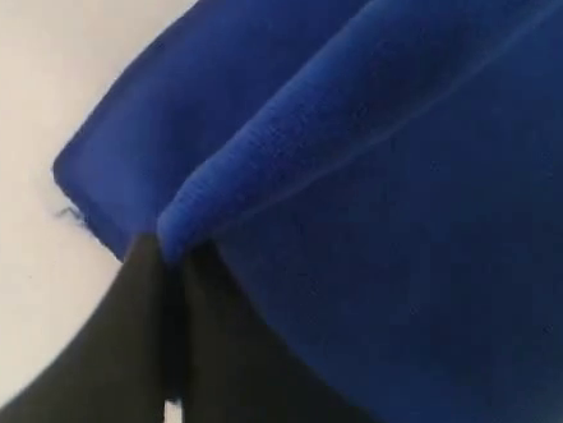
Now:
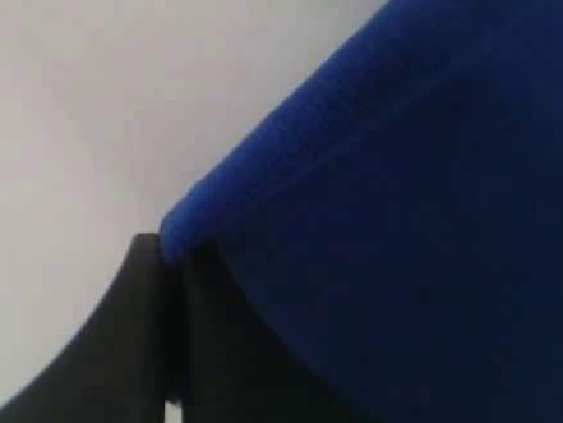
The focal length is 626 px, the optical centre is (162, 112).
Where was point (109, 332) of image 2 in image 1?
on the gripper
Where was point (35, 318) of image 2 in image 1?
out of view
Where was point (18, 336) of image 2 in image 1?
out of view
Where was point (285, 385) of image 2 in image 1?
on the gripper
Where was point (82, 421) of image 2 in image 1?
on the gripper
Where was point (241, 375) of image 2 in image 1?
on the gripper
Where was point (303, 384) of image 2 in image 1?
on the gripper
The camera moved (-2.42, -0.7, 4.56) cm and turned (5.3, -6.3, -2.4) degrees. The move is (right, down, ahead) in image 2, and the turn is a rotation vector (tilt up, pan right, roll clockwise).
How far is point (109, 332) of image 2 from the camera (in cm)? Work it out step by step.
In image 1: it moves with the camera, so can't triangulate
Estimated depth: about 8.2 cm
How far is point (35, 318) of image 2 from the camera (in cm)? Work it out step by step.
In image 1: out of view, so can't triangulate
Estimated depth: about 21.3 cm
